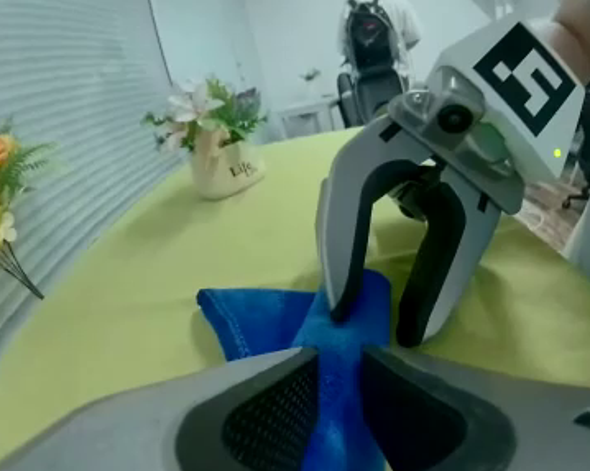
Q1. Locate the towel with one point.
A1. (252, 319)

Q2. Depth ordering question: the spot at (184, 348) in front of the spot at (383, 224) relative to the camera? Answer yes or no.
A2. Yes

